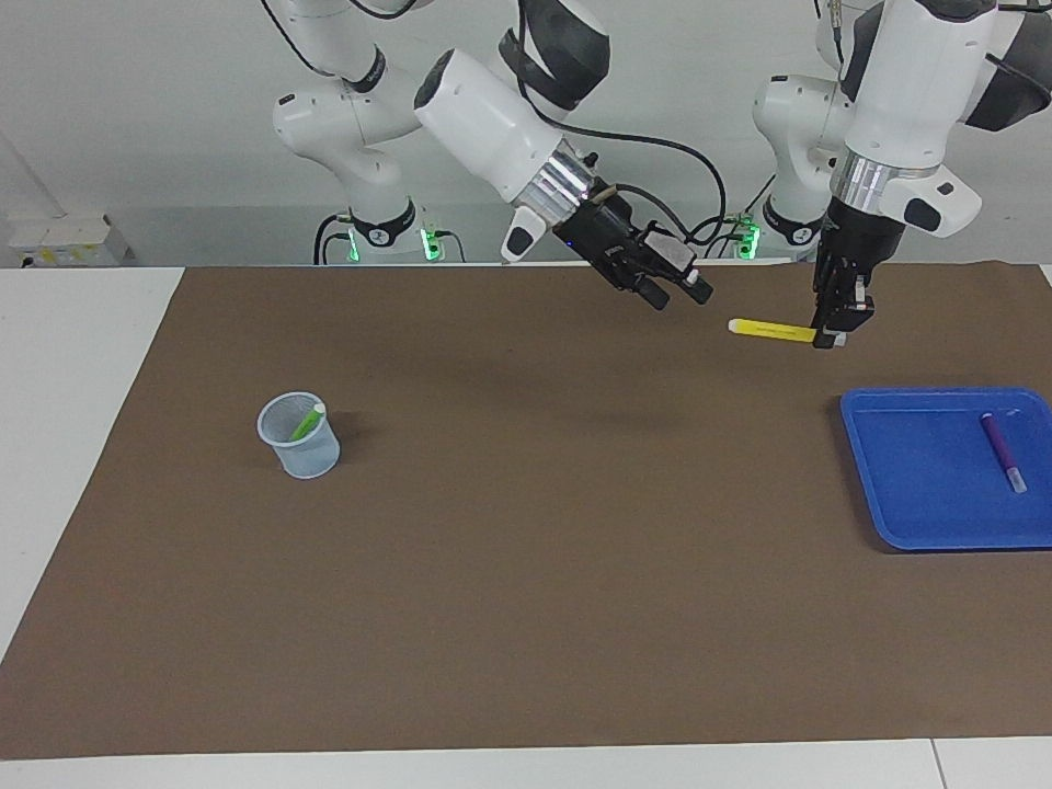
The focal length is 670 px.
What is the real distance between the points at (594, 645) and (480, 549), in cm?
20.2
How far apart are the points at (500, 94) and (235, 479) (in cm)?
69.1
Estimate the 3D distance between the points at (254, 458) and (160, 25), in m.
1.112
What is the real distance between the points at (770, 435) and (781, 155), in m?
0.526
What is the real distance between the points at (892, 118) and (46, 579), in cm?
112.0
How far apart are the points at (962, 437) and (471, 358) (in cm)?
78.5
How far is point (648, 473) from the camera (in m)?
0.995
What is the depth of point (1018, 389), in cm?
107.1
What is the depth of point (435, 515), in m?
0.950
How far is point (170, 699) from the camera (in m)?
0.807
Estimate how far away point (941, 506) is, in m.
0.967
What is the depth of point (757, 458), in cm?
101.4
